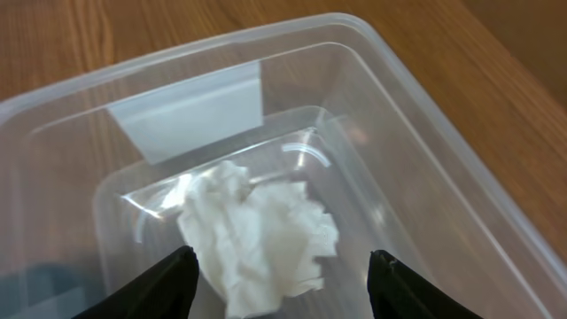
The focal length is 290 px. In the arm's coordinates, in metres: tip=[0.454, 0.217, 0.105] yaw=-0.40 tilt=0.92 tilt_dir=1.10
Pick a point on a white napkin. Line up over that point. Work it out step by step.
White napkin: pixel (246, 249)
Where the gripper would land: (269, 278)
Offset right in the picture ≈ -0.013 m
Offset up in the picture ≈ 0.016 m
Picture right, in the arm's axes = (cos(yaw), sin(yaw)) = (cos(-0.40), sin(-0.40)) = (0.921, -0.389)
Picture up, in the arm's axes = (-sin(yaw), cos(yaw)) = (0.389, 0.921)
Move = offset right × picture right + offset up × picture up = -0.013 × (0.921, -0.389) + 0.016 × (0.389, 0.921) = (-0.006, 0.020) m
Target = tip + move = (0.454, 0.217) + (-0.006, 0.020) = (0.448, 0.237) m
Length of the move = √((-0.006)² + 0.020²) = 0.021 m
Lined up already (within 0.02 m)? 0.021 ≥ 0.02, so no
